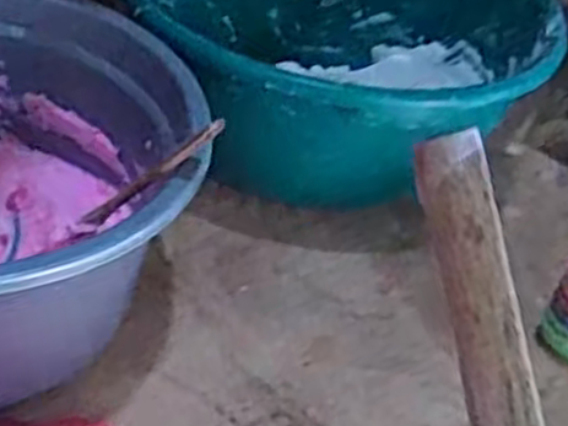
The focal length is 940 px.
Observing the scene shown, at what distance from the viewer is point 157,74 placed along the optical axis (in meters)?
0.773

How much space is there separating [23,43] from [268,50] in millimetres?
429

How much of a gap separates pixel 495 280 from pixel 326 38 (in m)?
0.948

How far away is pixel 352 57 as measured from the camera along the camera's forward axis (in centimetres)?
115.7

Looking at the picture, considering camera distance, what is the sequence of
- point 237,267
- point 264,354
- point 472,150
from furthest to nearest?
point 237,267 > point 264,354 > point 472,150

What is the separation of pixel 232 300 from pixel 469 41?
0.458 m

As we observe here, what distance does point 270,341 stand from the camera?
78.3 centimetres

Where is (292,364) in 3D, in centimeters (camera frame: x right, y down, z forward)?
(0.6, 12.2, 76.6)

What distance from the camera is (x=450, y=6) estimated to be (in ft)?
3.641

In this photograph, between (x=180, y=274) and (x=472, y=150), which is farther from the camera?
(x=180, y=274)

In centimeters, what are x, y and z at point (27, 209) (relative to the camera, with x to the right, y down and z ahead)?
(-23.2, -0.4, 83.4)

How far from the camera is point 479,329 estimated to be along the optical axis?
11.07 inches

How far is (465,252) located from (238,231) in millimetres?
659

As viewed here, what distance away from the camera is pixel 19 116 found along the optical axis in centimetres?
86.8

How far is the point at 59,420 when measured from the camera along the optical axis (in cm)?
65.6

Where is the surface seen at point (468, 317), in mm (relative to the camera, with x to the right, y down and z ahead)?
(52, 30, 283)

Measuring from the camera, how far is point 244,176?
0.889 m

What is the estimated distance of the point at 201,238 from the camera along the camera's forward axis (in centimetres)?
87.6

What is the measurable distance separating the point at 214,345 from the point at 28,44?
31.8 cm

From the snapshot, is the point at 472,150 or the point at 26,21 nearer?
the point at 472,150

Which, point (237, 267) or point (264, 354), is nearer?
point (264, 354)

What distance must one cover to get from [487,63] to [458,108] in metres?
0.275

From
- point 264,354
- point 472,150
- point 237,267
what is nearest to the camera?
point 472,150
